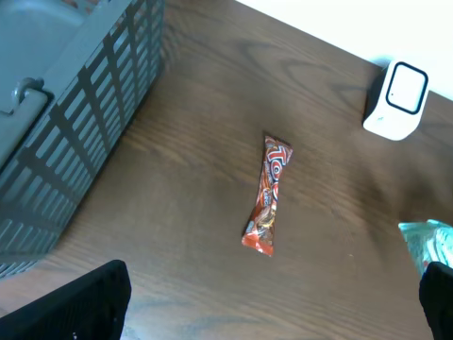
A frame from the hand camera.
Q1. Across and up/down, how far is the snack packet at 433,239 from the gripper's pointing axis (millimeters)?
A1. right: 156 mm / down: 117 mm

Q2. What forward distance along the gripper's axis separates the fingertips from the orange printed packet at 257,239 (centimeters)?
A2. roughly 29.2 cm

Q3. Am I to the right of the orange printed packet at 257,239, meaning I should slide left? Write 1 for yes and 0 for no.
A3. 1

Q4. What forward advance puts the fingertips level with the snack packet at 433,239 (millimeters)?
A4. roughly 165 mm

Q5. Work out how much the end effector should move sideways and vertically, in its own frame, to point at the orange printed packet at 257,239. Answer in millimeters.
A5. left: 23 mm / down: 220 mm

